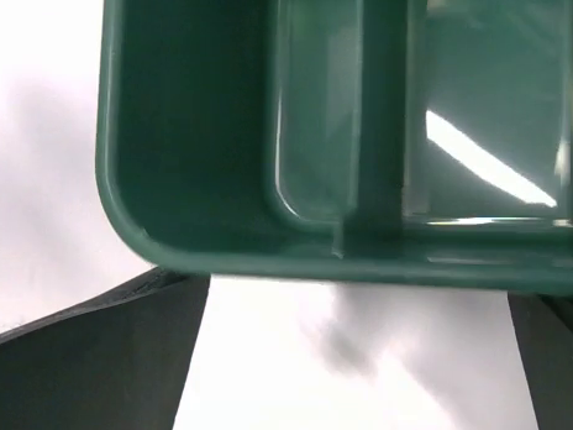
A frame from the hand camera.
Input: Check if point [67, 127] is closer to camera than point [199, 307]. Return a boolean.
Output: False
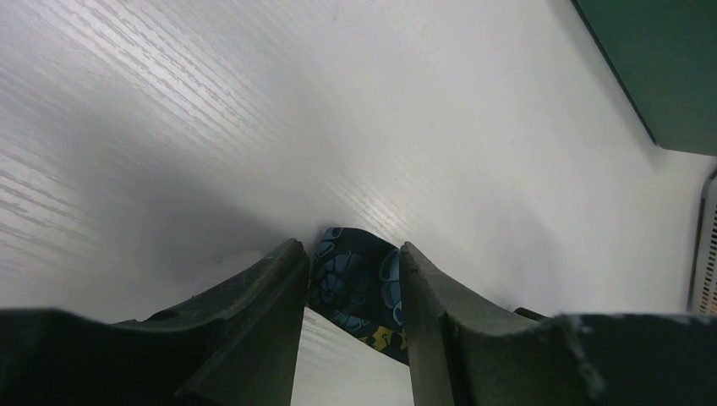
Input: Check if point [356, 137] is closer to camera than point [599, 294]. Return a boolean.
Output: True
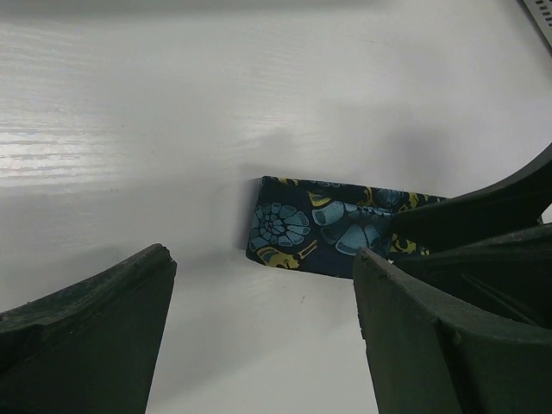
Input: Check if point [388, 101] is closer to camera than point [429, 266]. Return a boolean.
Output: False
